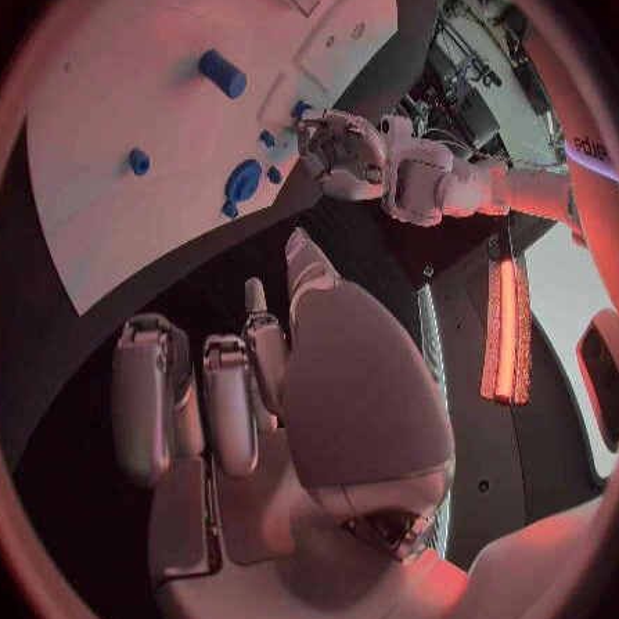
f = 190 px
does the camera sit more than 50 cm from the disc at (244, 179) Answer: No
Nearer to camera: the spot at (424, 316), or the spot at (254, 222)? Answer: The spot at (254, 222)
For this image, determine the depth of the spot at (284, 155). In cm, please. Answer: Approximately 28.9 cm
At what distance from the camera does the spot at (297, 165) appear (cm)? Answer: Approximately 36.2 cm
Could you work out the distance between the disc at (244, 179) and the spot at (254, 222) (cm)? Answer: Approximately 19.4 cm
